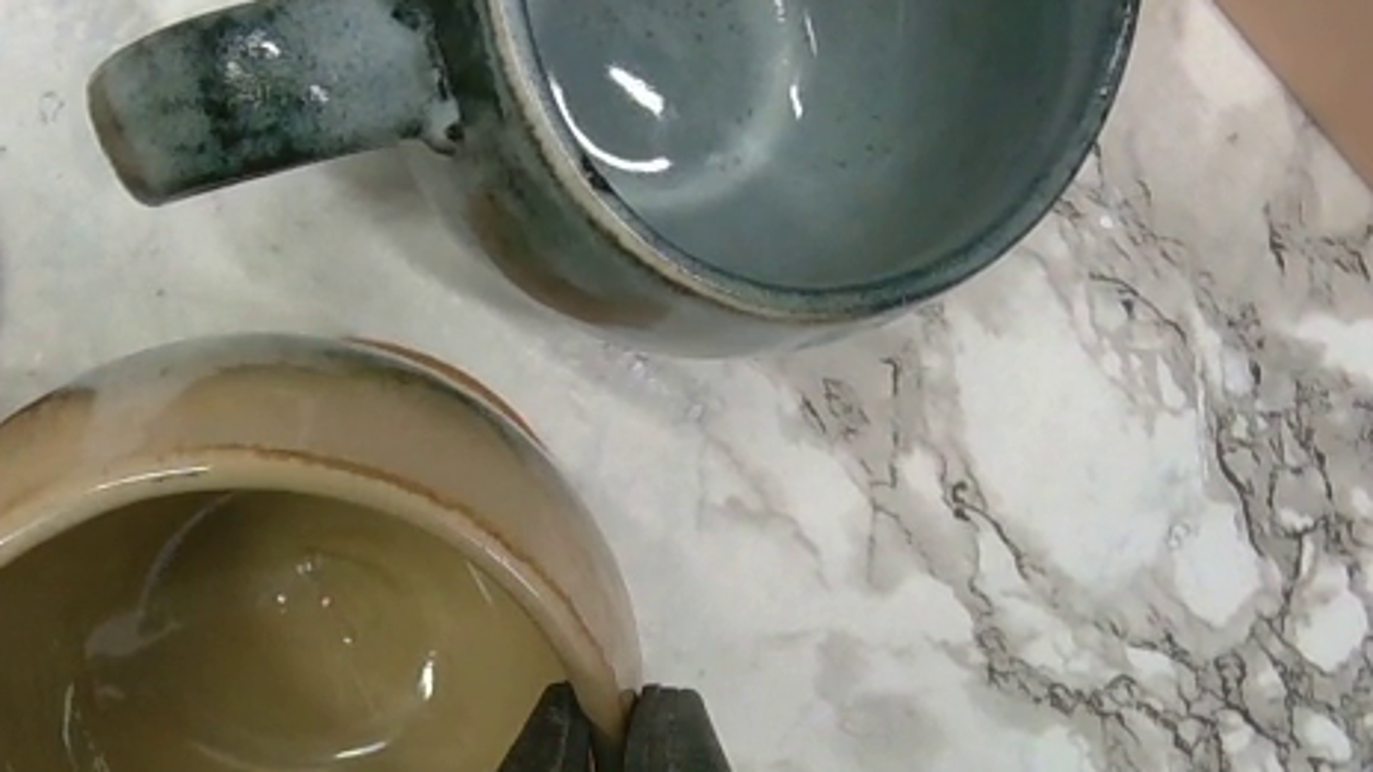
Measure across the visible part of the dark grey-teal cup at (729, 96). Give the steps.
Physical span: about 12.0 cm
Opposite edges: (90, 96), (1114, 96)
Apparent span = 1114 - 90 = 1024 px
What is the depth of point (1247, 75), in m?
0.249
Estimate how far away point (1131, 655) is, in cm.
28.4
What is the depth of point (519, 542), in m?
0.129
